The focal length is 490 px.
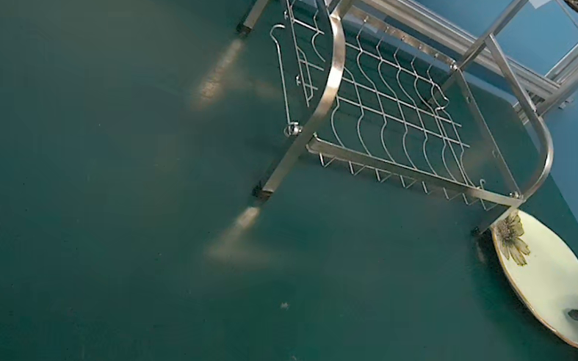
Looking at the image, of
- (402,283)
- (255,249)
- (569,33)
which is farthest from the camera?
(569,33)

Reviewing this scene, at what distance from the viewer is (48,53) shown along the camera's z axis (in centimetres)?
43.0

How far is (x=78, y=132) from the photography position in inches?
16.01

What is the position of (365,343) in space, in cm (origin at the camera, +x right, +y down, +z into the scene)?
(6.8, 12.8, 42.9)

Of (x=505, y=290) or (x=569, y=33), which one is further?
(x=569, y=33)

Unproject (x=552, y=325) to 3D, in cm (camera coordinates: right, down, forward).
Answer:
(31.8, 16.6, 56.1)

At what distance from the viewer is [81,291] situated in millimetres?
349

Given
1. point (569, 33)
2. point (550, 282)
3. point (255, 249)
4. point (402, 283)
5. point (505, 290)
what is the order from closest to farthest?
point (255, 249), point (402, 283), point (505, 290), point (550, 282), point (569, 33)

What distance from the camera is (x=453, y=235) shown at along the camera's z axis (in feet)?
1.873

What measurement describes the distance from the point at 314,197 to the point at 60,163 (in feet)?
0.686

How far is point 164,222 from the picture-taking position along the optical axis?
40.0 centimetres

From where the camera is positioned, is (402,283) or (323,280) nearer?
(323,280)

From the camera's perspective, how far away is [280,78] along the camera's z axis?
22.09 inches

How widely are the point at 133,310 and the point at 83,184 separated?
0.091m

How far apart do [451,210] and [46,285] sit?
426mm

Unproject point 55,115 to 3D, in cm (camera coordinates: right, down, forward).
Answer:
(-16.2, -4.7, 40.5)

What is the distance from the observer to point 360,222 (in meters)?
0.504

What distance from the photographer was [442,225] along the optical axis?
1.879ft

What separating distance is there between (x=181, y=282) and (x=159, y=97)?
0.159 m

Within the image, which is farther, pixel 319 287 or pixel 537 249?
pixel 537 249

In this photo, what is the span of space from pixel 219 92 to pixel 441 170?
30.1cm

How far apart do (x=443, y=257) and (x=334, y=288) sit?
164 millimetres

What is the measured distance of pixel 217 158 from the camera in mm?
457
